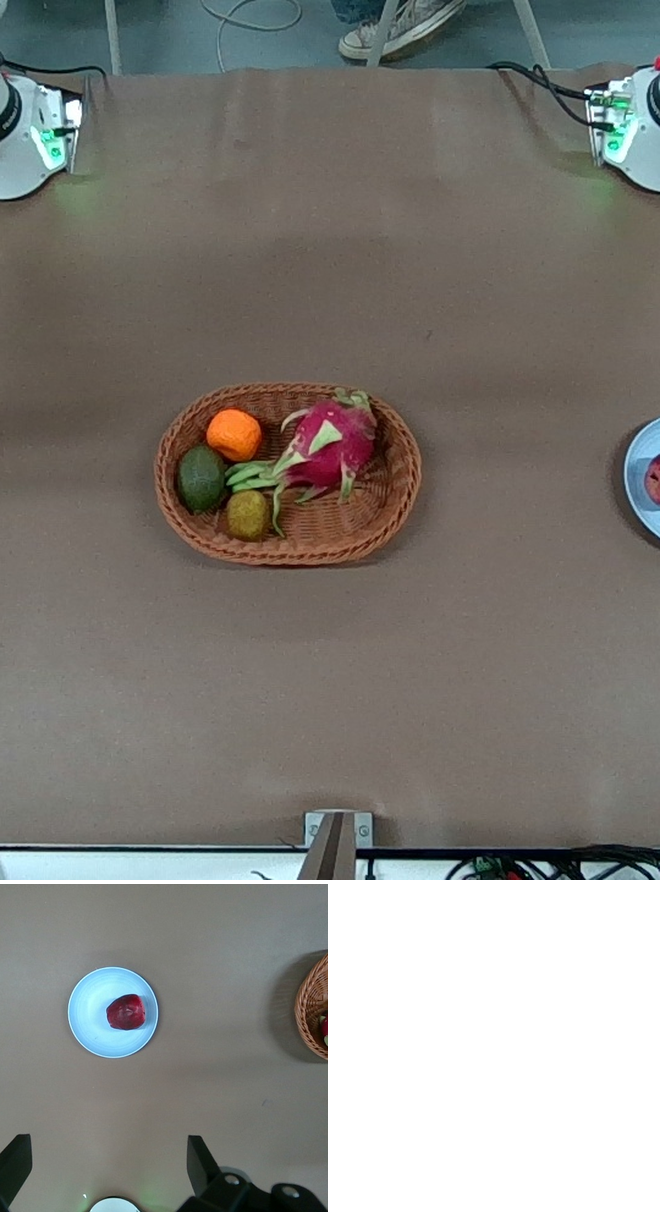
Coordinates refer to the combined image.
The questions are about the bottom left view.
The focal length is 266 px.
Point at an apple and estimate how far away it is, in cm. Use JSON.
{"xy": [125, 1012], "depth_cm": 53.7}
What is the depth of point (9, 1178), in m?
0.124
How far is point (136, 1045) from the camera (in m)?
0.600
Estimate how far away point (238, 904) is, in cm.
55.1
